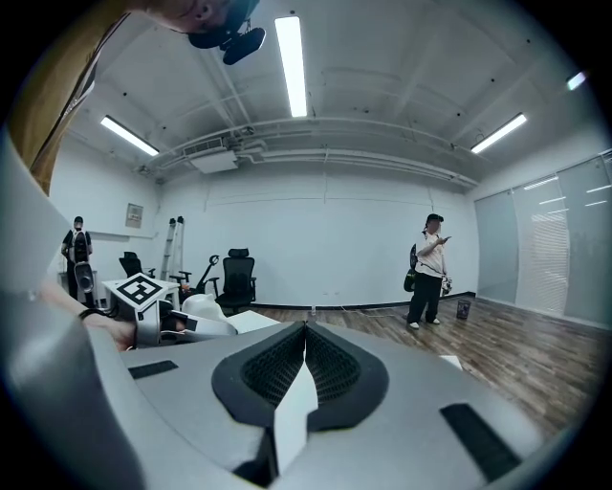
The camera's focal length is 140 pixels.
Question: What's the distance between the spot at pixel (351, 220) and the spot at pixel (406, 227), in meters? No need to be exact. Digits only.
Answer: 1.23

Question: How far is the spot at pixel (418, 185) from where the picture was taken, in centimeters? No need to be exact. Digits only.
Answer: 266

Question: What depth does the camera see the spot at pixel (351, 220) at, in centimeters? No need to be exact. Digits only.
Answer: 268

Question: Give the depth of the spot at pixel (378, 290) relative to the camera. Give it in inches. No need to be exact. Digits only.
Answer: 104

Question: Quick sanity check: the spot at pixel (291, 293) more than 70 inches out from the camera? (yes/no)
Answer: yes

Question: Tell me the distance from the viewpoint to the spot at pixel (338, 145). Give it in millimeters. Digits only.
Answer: 2491

